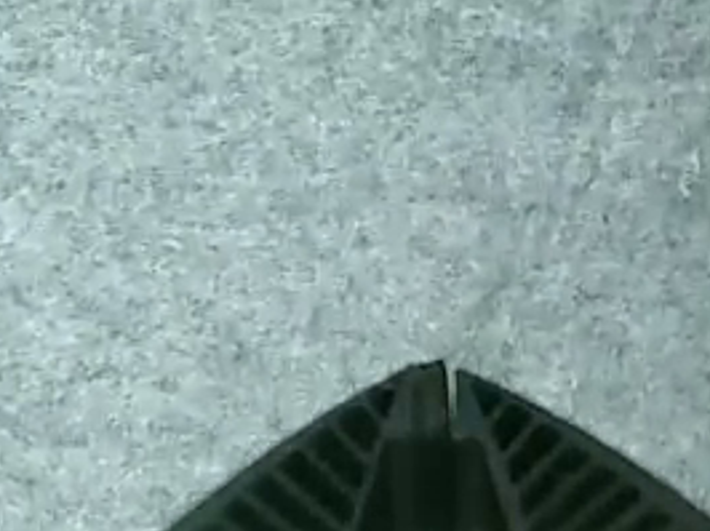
* **depth to the surface at column 41, row 156:** 25.9 centimetres
* **camera depth of the surface at column 102, row 462:** 26.4 centimetres
* **camera range to the surface at column 623, row 89:** 22.9 centimetres
* **the surface at column 471, row 137 distance to camera:** 23.7 centimetres
